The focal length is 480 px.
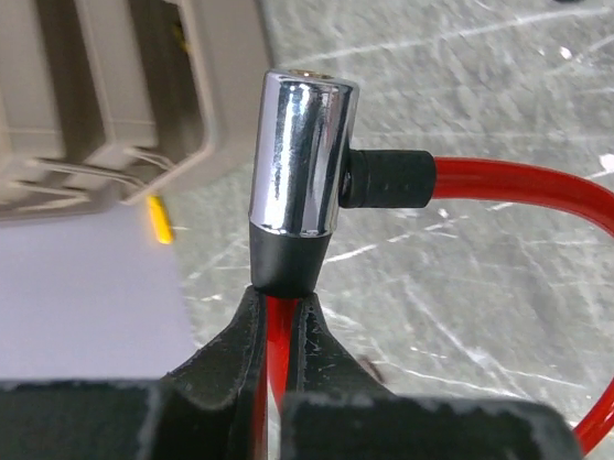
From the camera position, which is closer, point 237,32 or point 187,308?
point 237,32

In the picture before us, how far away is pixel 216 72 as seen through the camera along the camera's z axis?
1.455 feet

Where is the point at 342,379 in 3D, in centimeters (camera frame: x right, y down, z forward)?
(0.6, 2.5, 8.0)

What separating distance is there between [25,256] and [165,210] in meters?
0.197

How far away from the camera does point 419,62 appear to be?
1.303ft

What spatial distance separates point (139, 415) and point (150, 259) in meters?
0.703

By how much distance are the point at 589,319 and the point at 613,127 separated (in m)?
0.130

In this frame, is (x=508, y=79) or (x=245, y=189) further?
(x=245, y=189)

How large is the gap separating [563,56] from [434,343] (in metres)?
0.244

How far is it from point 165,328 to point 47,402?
0.693 metres

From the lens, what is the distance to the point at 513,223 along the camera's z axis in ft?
1.168

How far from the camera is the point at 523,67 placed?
34.0 centimetres

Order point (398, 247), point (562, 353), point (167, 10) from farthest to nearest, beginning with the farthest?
point (167, 10) → point (398, 247) → point (562, 353)

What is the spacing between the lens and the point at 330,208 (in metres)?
0.125

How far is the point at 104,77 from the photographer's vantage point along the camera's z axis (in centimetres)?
42.9

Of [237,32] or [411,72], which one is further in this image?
[237,32]

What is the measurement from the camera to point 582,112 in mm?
316

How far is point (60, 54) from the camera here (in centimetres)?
45.2

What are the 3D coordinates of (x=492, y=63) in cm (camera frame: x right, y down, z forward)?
(13.7, -12.4, 35.5)

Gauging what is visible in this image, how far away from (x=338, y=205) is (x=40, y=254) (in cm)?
59.0

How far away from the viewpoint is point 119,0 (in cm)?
45.9

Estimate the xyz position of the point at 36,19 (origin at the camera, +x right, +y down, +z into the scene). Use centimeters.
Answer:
(-24.8, -19.3, 43.9)

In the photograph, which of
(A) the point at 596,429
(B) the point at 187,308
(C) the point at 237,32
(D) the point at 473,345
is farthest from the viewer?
(B) the point at 187,308
